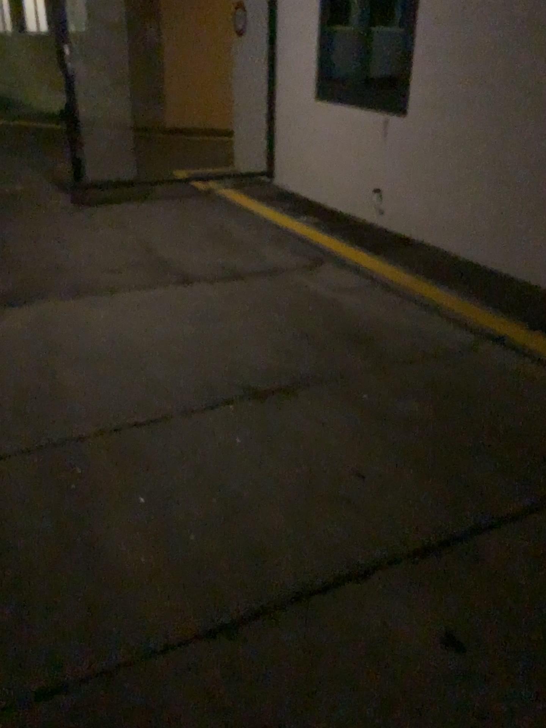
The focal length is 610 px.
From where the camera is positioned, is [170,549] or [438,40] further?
[438,40]

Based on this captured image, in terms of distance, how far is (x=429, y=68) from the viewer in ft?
15.2

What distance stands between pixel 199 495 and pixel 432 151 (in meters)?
3.61

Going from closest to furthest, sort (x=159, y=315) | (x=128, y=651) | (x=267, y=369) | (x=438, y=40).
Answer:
1. (x=128, y=651)
2. (x=267, y=369)
3. (x=159, y=315)
4. (x=438, y=40)

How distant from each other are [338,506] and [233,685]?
2.53 feet

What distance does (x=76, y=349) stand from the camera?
3.37 meters

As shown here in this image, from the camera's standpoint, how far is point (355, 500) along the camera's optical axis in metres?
2.17

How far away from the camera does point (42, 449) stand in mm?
2484

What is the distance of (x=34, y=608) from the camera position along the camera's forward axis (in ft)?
5.67

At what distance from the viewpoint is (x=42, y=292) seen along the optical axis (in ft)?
14.1

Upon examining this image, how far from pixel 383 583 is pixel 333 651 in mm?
295

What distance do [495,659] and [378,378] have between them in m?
1.62

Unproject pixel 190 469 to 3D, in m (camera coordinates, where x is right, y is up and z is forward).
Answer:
(-0.31, -0.43, 2.34)

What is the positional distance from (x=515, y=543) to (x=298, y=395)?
1199 millimetres

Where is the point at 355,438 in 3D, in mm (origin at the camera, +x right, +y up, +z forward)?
(347, -340, 2547)

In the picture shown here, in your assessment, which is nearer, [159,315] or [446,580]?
[446,580]

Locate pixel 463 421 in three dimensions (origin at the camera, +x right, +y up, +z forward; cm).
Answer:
(84, -28, 268)

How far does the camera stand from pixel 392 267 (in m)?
4.76

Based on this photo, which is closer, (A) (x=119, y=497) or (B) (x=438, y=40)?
(A) (x=119, y=497)

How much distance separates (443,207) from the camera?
475cm

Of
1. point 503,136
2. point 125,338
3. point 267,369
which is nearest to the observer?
point 267,369

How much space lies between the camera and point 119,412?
2738 millimetres

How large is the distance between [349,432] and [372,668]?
1134 millimetres
